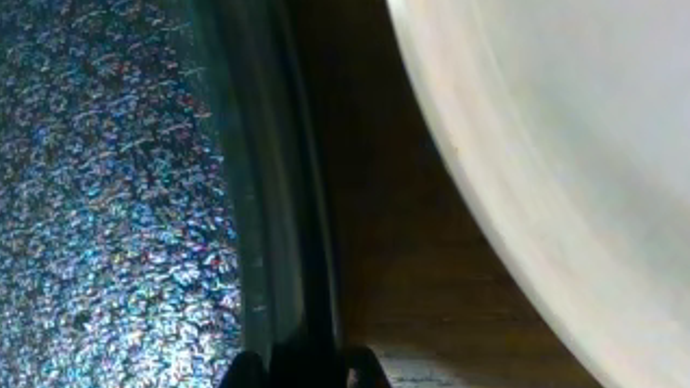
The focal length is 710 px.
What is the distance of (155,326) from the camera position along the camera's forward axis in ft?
0.354

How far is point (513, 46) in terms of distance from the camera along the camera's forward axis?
93 mm

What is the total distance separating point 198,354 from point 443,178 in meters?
0.046

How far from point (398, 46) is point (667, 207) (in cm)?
4.2

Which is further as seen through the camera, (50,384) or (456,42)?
(50,384)

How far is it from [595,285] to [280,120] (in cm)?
4.7

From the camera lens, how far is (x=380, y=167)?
0.100 metres

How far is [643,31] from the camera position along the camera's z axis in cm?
9.4

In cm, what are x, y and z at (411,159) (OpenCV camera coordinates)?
(0.9, -0.5, 10.0)

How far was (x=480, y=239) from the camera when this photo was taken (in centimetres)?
10.1

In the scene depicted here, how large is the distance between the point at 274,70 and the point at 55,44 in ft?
0.112

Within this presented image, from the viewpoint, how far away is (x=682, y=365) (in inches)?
3.75

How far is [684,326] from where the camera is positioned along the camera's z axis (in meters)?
0.096

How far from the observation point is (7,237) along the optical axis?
108 mm

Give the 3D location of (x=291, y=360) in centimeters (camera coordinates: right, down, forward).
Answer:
(-0.8, 2.3, 9.9)

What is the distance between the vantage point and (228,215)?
102 millimetres

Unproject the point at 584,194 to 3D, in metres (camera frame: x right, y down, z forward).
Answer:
(0.031, 0.000, 0.095)

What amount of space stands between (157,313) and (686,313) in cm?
7.4

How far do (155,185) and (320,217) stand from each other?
0.025 meters
